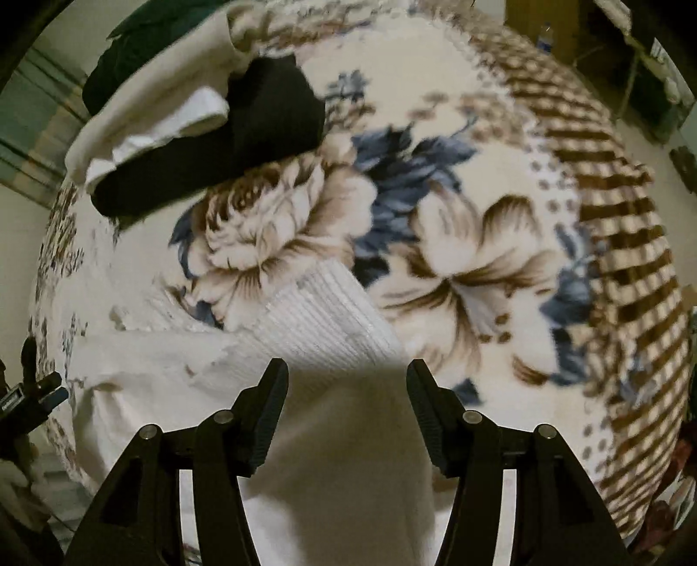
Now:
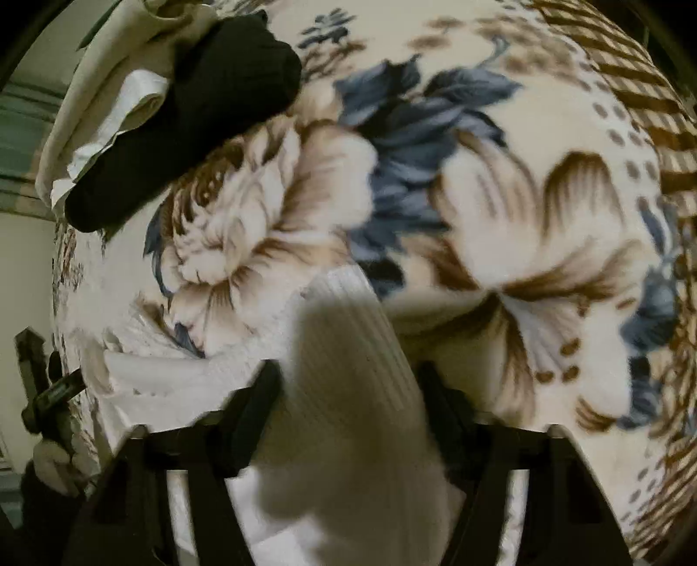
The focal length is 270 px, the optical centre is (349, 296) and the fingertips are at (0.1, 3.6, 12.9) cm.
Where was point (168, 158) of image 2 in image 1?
[211, 167]
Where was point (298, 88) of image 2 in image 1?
[322, 132]
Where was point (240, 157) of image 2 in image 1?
[276, 178]
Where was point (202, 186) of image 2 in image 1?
[239, 195]
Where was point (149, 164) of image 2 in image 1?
[192, 168]
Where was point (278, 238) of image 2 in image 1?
[304, 239]
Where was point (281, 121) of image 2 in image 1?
[311, 158]
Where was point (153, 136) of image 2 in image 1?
[200, 145]
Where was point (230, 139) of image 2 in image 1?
[268, 164]
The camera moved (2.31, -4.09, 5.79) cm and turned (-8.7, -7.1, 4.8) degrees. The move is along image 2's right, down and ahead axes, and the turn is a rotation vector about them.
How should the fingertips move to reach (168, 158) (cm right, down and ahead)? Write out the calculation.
In image 1: (211, 167)
Lens distortion: too large to triangulate
Depth by eye ~ 15.9 cm
Right of the camera ~ -14.7 cm
Down from the camera ~ -11.1 cm
Offset = (right, down, depth) - fingertips = (-14.7, -11.1, 15.9) - (0.1, 3.6, 12.9) = (-14.8, -14.7, 3.0) cm
Is that point where the fingertips would close? no
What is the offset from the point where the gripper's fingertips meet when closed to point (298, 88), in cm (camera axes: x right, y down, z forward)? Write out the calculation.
In image 1: (322, 132)
Lens distortion: too large to triangulate
Depth by eye ~ 14.1 cm
Right of the camera ~ -3.5 cm
Down from the camera ~ -14.2 cm
Offset = (right, down, depth) - fingertips = (-3.5, -14.2, 14.1) - (0.1, 3.6, 12.9) = (-3.6, -17.8, 1.2) cm
Is that point where the fingertips would close? no
